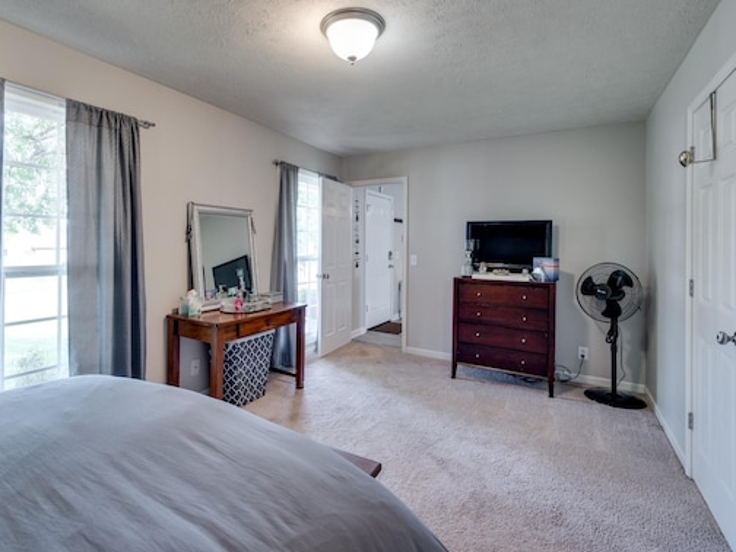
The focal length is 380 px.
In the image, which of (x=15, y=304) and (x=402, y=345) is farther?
(x=402, y=345)

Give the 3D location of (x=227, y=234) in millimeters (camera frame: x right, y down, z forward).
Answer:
(-1236, -366, 3294)

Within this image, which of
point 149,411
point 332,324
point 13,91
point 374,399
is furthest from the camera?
point 332,324

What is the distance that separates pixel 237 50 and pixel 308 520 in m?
2.41

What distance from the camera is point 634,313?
3319mm

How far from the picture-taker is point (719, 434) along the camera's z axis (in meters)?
1.91

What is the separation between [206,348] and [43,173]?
167 centimetres

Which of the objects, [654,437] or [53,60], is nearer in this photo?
[53,60]

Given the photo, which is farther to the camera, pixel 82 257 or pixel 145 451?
pixel 82 257

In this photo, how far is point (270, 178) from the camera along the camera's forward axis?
3769mm

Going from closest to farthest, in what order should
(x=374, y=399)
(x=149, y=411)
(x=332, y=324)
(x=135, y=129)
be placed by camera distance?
(x=149, y=411) < (x=135, y=129) < (x=374, y=399) < (x=332, y=324)

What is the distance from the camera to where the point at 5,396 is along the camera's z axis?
1266 millimetres

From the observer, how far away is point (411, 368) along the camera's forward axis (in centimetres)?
408

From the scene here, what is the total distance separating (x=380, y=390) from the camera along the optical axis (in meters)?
3.46

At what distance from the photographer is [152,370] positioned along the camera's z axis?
9.06ft

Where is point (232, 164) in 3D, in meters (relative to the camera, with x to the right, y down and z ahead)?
(-1.21, -1.00, 3.34)

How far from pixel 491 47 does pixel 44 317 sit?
9.99ft

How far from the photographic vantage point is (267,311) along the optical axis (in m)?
3.16

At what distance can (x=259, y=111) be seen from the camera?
10.6 feet

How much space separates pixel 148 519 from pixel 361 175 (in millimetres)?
4453

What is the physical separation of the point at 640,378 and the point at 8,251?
4.74 m

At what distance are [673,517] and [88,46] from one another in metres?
4.01

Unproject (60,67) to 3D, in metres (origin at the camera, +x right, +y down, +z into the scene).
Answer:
(-1.82, -1.23, 2.16)
